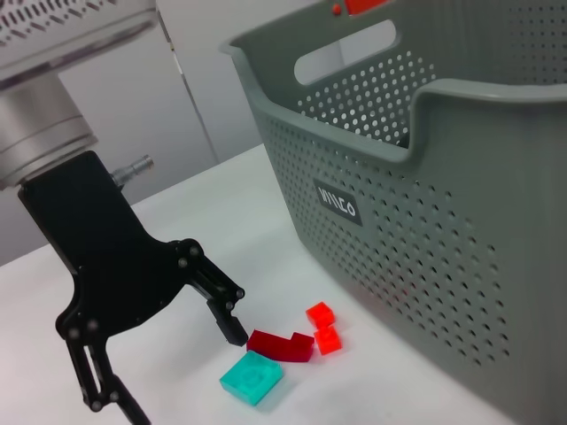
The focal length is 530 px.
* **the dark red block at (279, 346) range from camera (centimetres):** 38.4
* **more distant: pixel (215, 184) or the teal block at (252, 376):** pixel (215, 184)
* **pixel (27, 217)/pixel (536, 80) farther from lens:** pixel (27, 217)
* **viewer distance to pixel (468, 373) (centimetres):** 30.5
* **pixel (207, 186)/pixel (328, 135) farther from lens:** pixel (207, 186)
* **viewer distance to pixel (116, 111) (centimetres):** 76.5
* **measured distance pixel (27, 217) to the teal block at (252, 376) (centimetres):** 56.5
